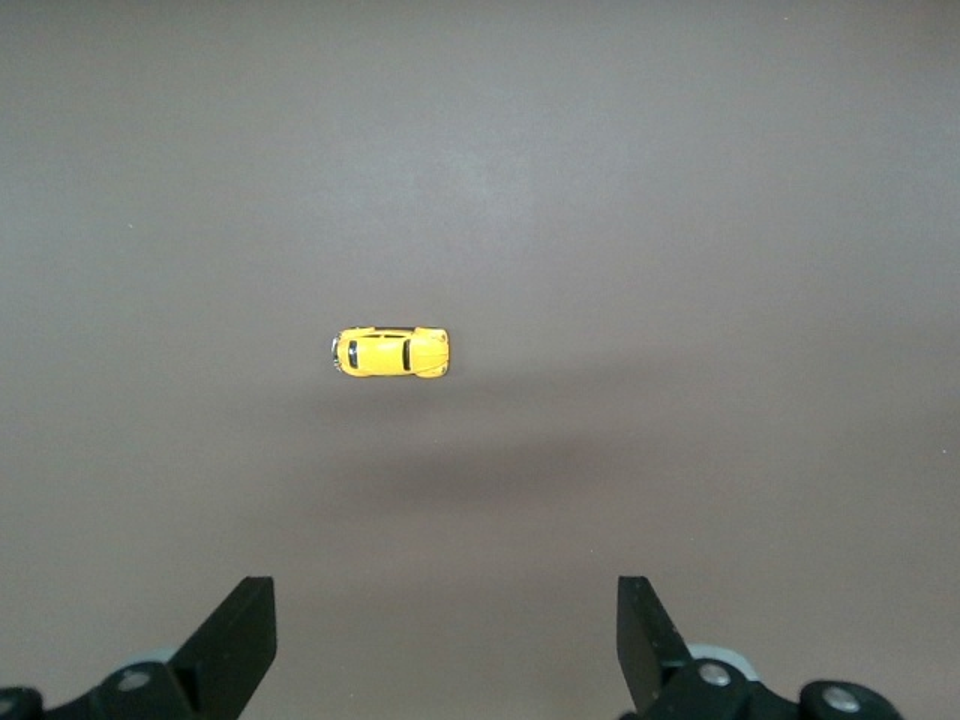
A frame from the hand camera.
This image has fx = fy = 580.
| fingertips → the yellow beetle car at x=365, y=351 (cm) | 39.3 |
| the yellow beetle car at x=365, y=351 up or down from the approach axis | up |
